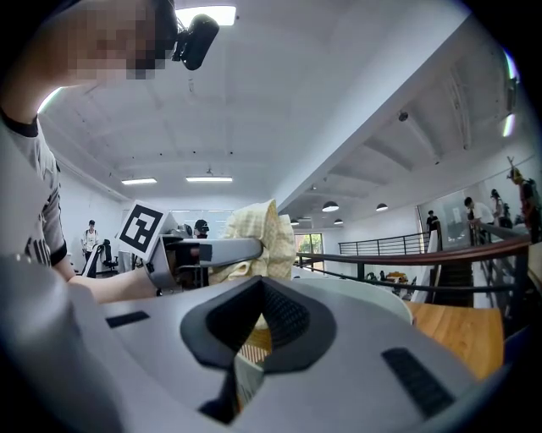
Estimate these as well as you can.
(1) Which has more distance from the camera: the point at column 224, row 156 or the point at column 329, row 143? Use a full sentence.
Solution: Comparing the point at column 329, row 143 with the point at column 224, row 156, the object at greater depth is the point at column 224, row 156.
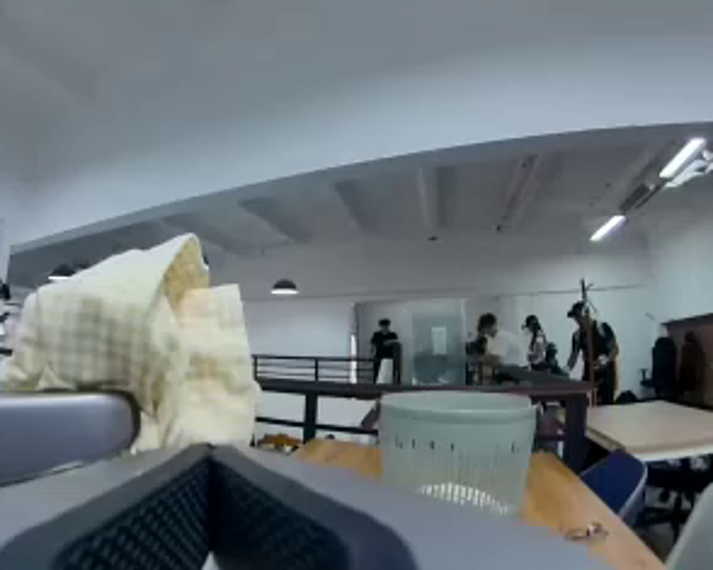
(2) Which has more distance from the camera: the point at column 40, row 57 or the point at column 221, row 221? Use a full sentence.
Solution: Comparing the point at column 221, row 221 with the point at column 40, row 57, the object at greater depth is the point at column 221, row 221.
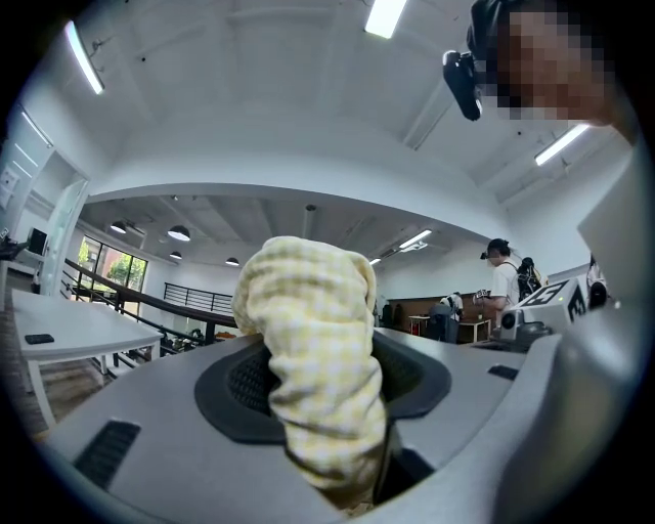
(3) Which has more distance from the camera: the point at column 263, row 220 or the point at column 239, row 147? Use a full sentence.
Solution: Comparing the point at column 239, row 147 with the point at column 263, row 220, the object at greater depth is the point at column 263, row 220.
